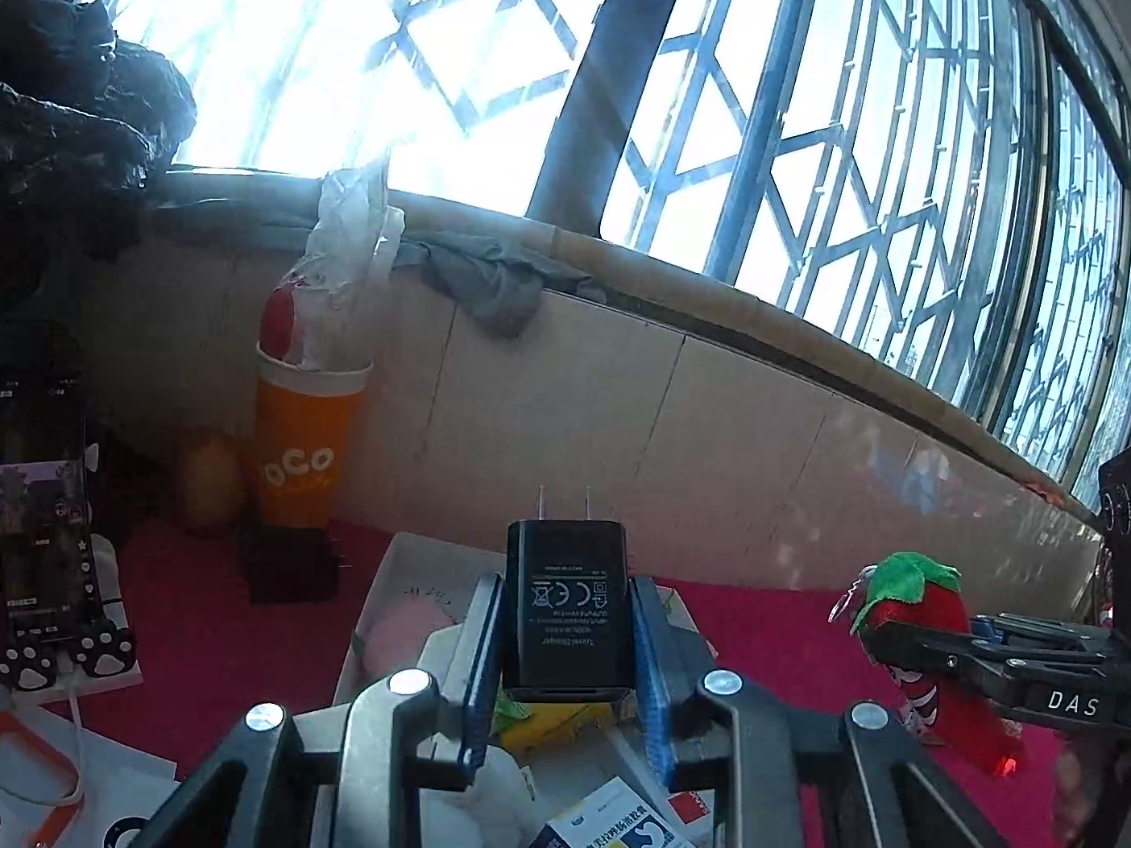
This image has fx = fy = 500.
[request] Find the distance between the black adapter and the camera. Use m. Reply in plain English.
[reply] The distance between the camera and the black adapter comes out to 0.102 metres.
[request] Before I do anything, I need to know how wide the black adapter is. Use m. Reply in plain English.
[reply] The breadth of the black adapter is about 0.027 metres.
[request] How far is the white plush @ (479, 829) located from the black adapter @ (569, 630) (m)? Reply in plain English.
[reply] The white plush @ (479, 829) and the black adapter @ (569, 630) sit about 0.155 metres from each other.
